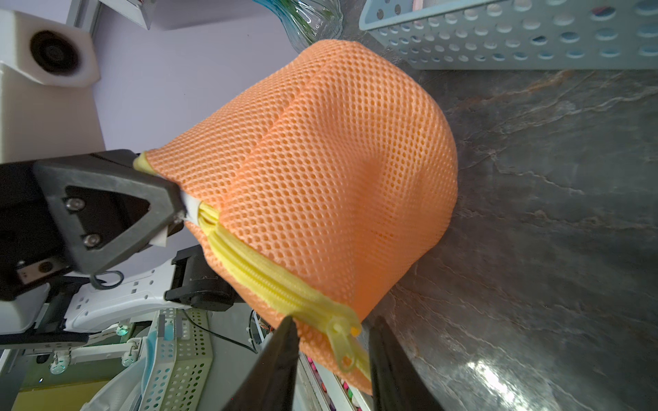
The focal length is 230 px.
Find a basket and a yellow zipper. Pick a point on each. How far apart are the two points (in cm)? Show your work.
Basket: pixel (183, 348), depth ≈ 50.4 cm
Yellow zipper: pixel (284, 291), depth ≈ 9.4 cm
Offset across the image ≈ 40.5 cm
Depth offset = 50.4 - 9.4 = 41.0 cm
Straight-line distance = √(offset across the image² + depth offset²) = √(40.5² + 41.0²) = 57.6 cm
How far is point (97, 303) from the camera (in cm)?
32.4
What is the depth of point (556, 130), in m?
0.156
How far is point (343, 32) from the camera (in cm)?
43.7
